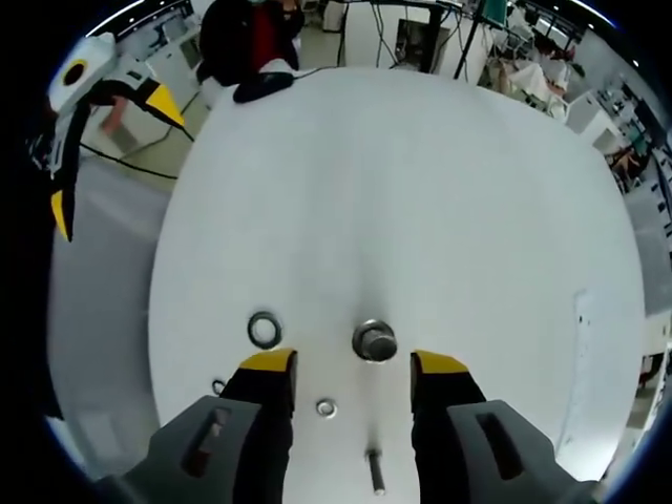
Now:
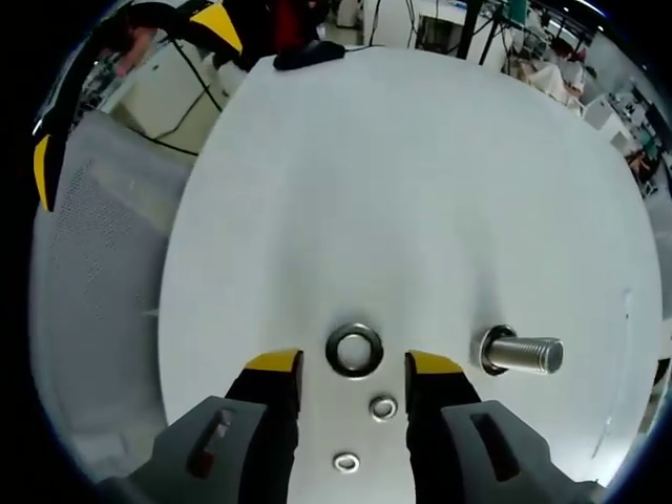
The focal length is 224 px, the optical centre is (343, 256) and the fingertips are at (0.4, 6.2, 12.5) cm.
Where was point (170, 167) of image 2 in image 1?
[152, 196]
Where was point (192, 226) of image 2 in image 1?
[173, 243]
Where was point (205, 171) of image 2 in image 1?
[183, 196]
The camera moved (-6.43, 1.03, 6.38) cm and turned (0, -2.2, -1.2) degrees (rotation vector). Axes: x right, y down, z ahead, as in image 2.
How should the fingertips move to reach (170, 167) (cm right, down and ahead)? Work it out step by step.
Match in image 1: (152, 196)
Lens distortion: too large to triangulate
Estimated depth ≈ 17.0 cm
Right of the camera ≈ -18.4 cm
Down from the camera ≈ -9.5 cm
From the fingertips = (right, down, depth) − fingertips = (-18.4, -9.5, 17.0) − (0.4, 6.2, 12.5) = (-18.8, -15.7, 4.5) cm
Between the fingers? no
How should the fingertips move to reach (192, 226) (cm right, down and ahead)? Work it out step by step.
Match in image 1: (173, 243)
Lens distortion: too large to triangulate
Estimated depth ≈ 16.2 cm
Right of the camera ≈ -13.2 cm
Down from the camera ≈ -2.7 cm
From the fingertips = (right, down, depth) − fingertips = (-13.2, -2.7, 16.2) − (0.4, 6.2, 12.5) = (-13.6, -8.9, 3.7) cm
Between the fingers? no
